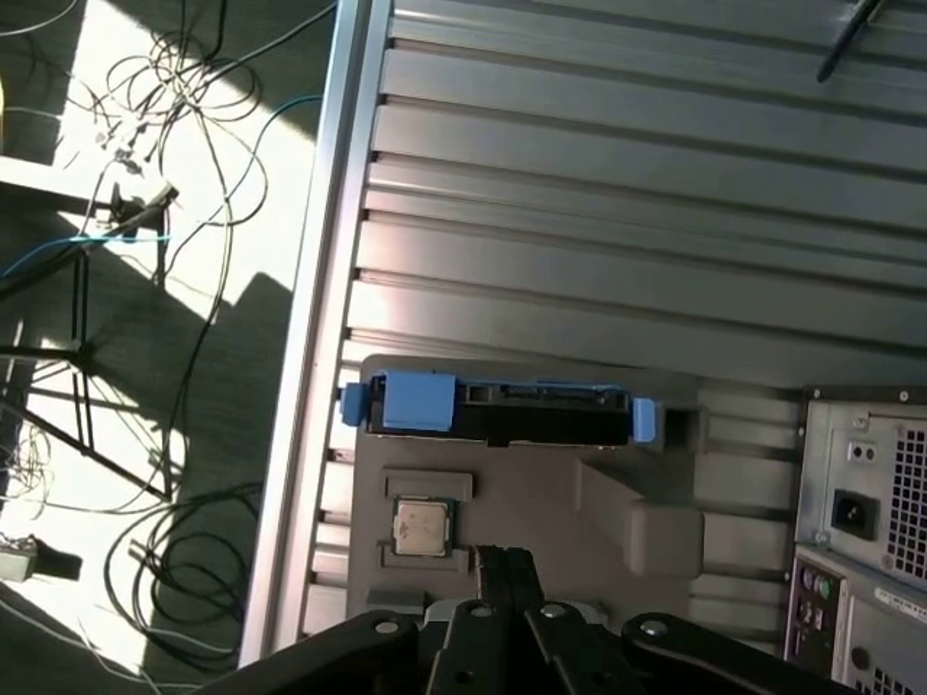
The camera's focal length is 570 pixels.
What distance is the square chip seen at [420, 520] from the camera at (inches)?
The depth of the square chip seen at [420, 520] is 13.8in.

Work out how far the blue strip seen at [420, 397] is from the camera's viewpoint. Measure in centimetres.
From the lens, the blue strip seen at [420, 397] is about 21.5cm away.

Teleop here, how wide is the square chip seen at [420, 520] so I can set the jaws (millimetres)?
The true width of the square chip seen at [420, 520] is 35mm.

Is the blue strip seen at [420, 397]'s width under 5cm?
yes

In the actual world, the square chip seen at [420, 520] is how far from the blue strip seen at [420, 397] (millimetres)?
Taking depth into account, the square chip seen at [420, 520] and the blue strip seen at [420, 397] are 161mm apart.

